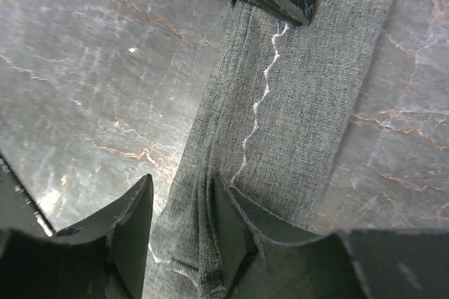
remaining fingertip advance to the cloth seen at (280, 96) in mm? 41 mm
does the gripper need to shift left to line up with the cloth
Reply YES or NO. NO
